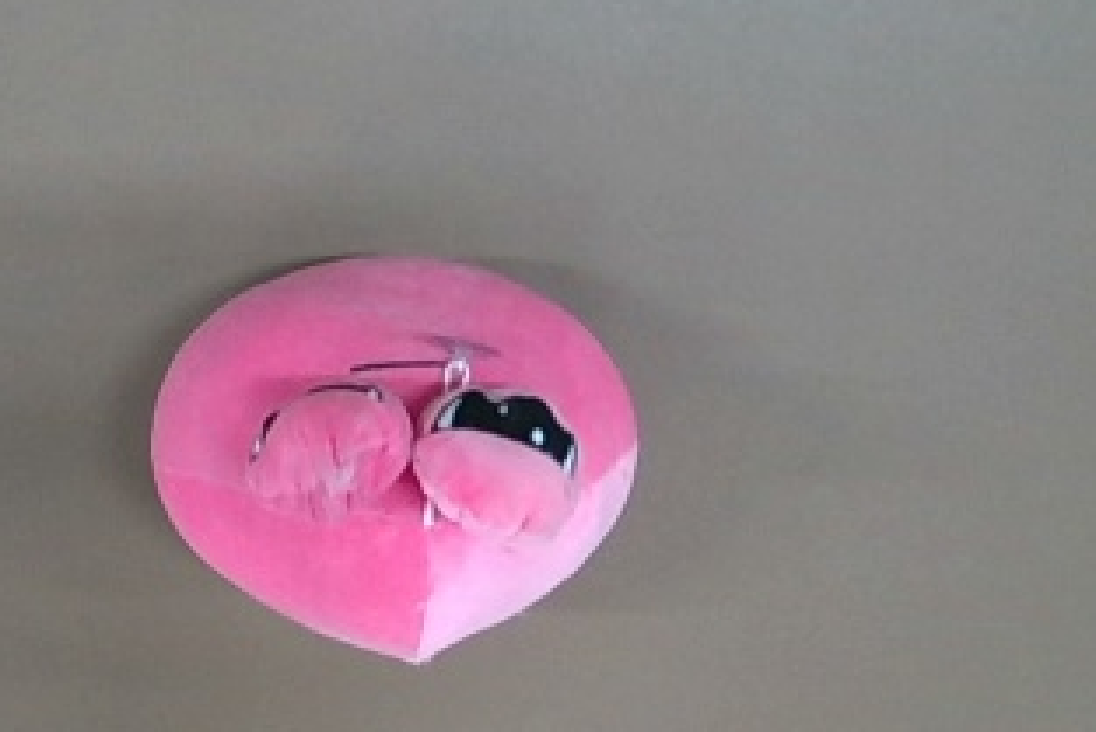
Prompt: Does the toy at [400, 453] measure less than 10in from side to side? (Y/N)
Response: Y

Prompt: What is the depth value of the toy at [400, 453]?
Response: The depth is 44.1cm.

